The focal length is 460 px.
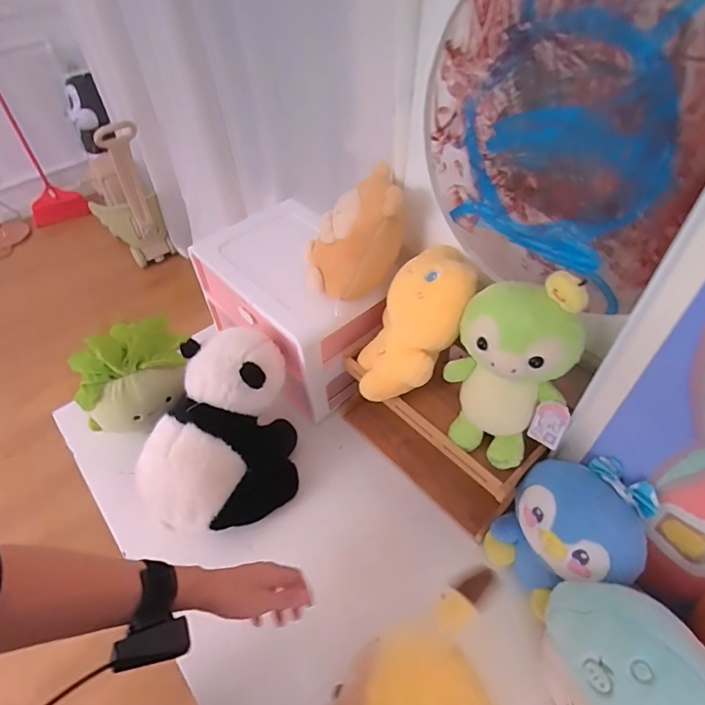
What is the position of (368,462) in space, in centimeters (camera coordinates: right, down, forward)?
(2.8, 19.8, 83.3)

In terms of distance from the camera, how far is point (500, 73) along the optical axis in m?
0.509

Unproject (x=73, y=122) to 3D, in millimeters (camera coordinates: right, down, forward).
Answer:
(-1377, -1136, 2290)

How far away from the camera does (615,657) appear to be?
0.470m

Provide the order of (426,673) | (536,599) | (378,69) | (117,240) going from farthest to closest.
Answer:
(117,240)
(378,69)
(536,599)
(426,673)

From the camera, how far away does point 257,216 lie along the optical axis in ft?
2.975

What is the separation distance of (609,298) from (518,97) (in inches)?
9.96

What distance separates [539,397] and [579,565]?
199mm

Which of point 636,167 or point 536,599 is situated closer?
point 636,167

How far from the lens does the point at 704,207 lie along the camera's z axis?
0.386 m

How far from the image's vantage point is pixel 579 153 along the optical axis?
1.617ft

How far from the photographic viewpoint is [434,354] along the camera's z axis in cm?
67.2

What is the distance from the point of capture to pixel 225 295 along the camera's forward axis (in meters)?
0.960

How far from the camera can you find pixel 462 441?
658 mm

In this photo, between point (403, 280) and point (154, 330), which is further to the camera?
point (154, 330)

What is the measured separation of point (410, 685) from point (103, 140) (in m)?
2.000

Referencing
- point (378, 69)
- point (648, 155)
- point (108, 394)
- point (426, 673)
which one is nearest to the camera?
point (426, 673)

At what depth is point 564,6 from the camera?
0.436 metres

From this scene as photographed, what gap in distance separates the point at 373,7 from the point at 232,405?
110.6 cm

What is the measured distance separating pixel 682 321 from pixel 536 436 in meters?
0.229

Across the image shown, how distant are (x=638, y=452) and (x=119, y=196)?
2.388 m

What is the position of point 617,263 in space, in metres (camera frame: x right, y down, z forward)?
(0.298, -0.100, 0.522)

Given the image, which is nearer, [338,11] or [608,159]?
[608,159]
